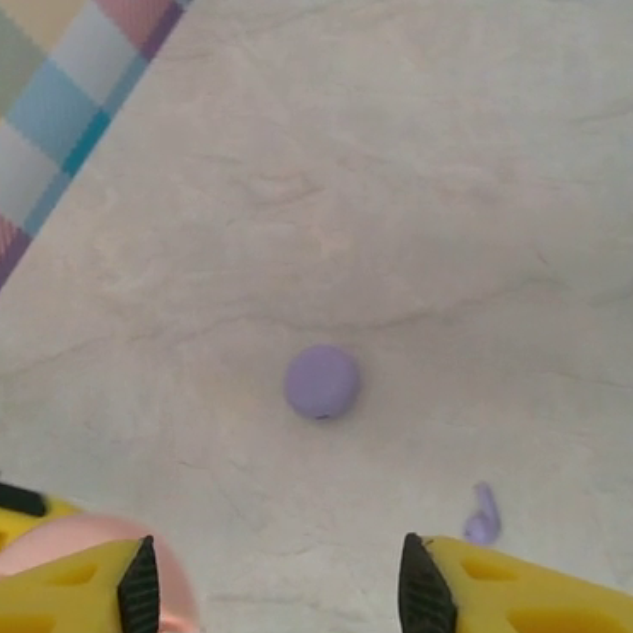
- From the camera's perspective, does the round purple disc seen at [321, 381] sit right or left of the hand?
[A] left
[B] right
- B
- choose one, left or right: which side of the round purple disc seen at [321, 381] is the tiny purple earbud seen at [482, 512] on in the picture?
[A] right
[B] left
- A
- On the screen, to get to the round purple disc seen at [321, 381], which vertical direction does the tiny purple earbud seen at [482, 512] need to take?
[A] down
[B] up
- B
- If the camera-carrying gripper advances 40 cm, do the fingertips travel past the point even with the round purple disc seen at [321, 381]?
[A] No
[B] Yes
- B
